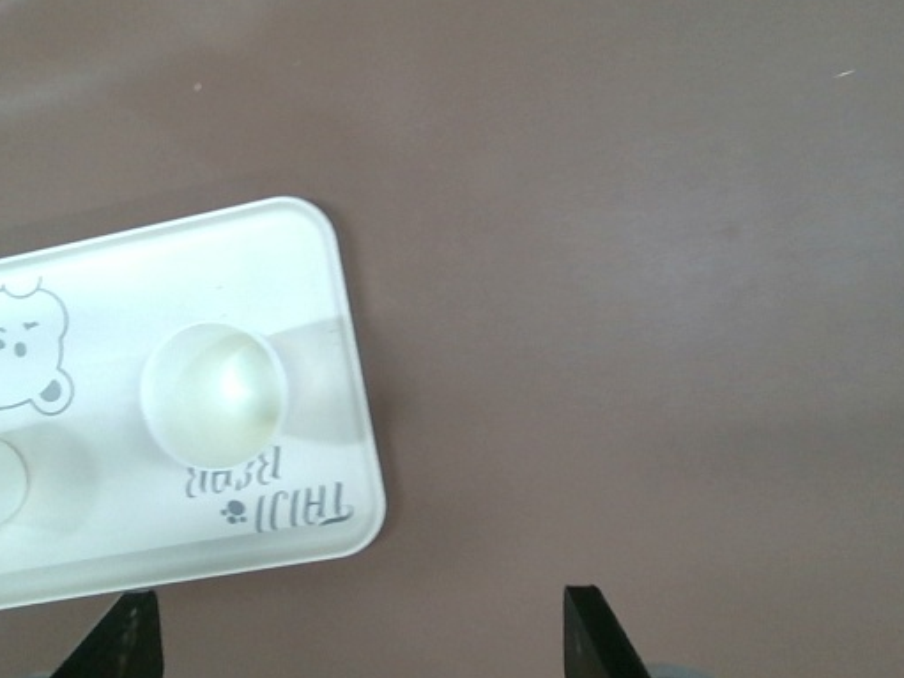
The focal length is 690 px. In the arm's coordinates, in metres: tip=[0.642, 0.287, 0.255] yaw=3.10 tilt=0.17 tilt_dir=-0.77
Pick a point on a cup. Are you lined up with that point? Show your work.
Cup: at (213, 383)
Spot straight below the gripper: (440, 447)
Offset right in the picture ≈ -0.143 m
Offset up in the picture ≈ 0.040 m
Picture right, in the arm's axes = (cos(yaw), sin(yaw)) = (cos(3.10), sin(3.10)) = (-0.999, 0.042)
Picture up, in the arm's axes = (-sin(yaw), cos(yaw)) = (-0.042, -0.999)
Move = offset right · picture right + offset up · picture up = -0.143 · (-0.999, 0.042) + 0.040 · (-0.042, -0.999) = (0.141, -0.046) m
Target = tip + move = (0.642, 0.287) + (0.141, -0.046) = (0.783, 0.241) m
Length of the move = √(0.141² + (-0.046)²) = 0.148 m
Lined up (within 0.02 m)? 0.148 ≥ 0.02, so no
